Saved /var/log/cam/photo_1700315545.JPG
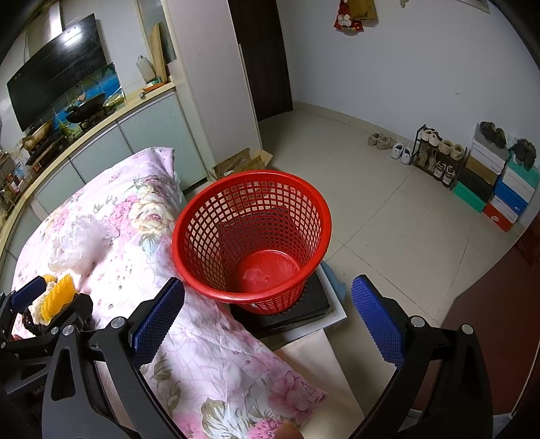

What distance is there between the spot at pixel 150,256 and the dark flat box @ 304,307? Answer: 0.265 m.
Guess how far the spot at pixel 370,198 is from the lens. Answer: 1.118 m.
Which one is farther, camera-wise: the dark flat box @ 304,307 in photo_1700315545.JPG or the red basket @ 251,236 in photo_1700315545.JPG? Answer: The red basket.
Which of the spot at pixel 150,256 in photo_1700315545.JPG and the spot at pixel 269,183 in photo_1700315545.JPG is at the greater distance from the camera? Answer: The spot at pixel 269,183 in photo_1700315545.JPG.
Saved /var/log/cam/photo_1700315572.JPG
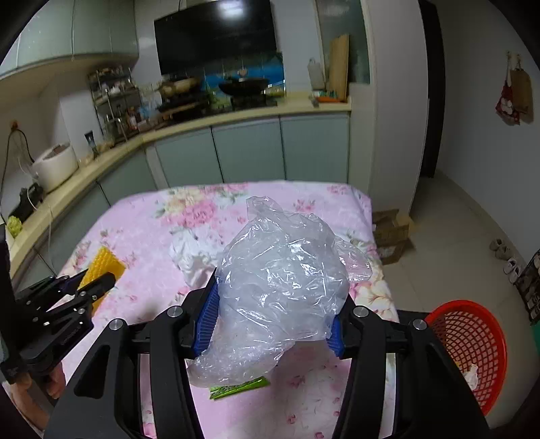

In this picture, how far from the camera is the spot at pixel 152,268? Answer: 0.301 m.
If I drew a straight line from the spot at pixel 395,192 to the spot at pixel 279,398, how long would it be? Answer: 1.071 m.
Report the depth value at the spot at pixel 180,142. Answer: 1.021 m.
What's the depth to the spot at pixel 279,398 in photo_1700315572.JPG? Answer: 0.143 m.
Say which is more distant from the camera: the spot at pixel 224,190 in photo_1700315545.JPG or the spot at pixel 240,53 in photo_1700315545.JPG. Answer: The spot at pixel 240,53 in photo_1700315545.JPG.
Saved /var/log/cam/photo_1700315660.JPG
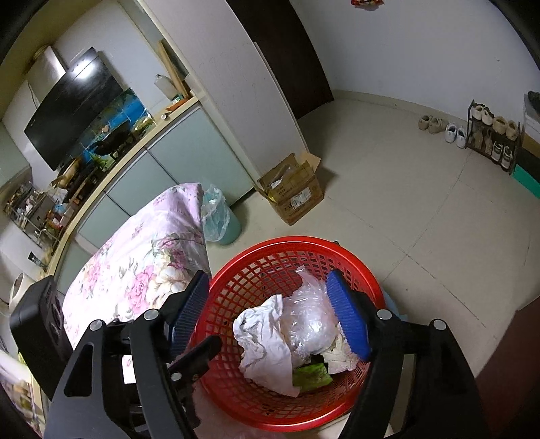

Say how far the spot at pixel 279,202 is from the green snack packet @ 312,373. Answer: 0.857 m.
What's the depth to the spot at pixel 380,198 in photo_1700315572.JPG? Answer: 0.952 m.
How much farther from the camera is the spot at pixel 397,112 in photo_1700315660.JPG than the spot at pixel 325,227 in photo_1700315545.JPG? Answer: 1.087 m.
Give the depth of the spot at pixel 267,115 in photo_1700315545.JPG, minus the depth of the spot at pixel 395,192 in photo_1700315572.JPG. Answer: 1.167 m.
